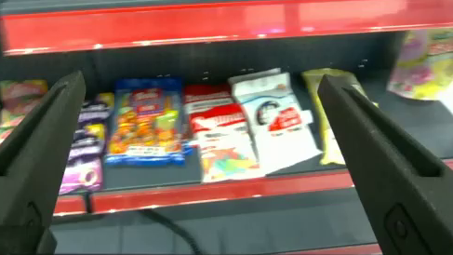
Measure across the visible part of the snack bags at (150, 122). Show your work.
Real size: about 15.5 cm
Edge pixels: (113, 122), (182, 122)
Size in pixels = 182 - 113 = 69 px
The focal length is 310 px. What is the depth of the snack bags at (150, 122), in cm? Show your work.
Distance from the camera = focal length * real size / size in pixels = 310 * 15.5 / 69 = 69.6 cm
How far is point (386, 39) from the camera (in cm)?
76.8
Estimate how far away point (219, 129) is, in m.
0.658
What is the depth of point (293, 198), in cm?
99.6
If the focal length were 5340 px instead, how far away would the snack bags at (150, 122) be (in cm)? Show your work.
Distance from the camera = focal length * real size / size in pixels = 5340 * 15.5 / 69 = 1199.6 cm
